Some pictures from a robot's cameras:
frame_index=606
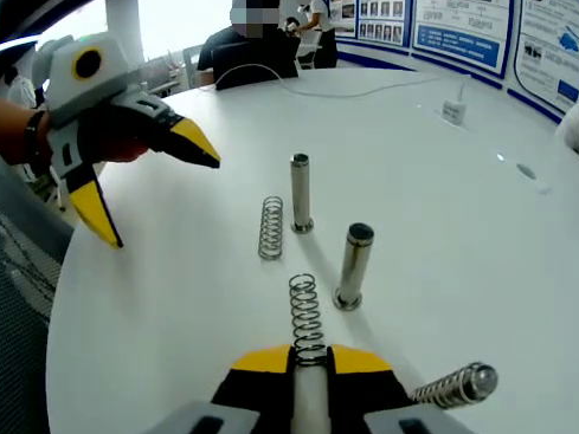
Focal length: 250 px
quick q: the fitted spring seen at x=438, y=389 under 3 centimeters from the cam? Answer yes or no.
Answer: No
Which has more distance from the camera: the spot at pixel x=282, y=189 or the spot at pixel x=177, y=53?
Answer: The spot at pixel x=177, y=53
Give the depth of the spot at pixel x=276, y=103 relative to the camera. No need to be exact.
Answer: 43 centimeters
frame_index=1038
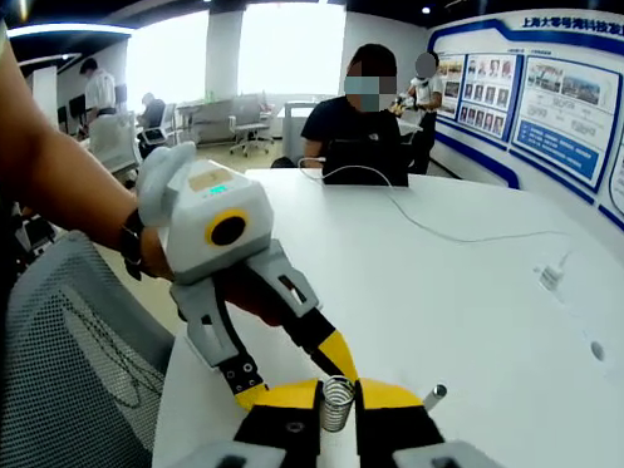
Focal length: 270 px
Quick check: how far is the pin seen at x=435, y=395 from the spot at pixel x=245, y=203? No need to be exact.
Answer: 19 centimeters
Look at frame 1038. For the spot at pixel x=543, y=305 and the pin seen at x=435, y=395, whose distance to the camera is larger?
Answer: The spot at pixel x=543, y=305
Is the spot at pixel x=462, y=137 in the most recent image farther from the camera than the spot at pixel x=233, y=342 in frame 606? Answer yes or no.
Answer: Yes
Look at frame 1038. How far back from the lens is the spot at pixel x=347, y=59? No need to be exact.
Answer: 375 centimeters
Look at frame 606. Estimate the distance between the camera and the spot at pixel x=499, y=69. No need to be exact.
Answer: 122 centimeters
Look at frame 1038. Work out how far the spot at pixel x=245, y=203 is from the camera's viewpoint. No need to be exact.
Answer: 15 centimeters
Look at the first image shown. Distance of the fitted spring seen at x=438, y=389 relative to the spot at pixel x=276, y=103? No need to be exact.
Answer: 46 centimeters
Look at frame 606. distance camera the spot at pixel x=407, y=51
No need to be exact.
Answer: 217 centimeters
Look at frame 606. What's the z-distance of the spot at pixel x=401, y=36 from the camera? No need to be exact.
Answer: 213 centimeters
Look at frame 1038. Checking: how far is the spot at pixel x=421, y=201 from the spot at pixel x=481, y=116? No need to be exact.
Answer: 302 centimeters
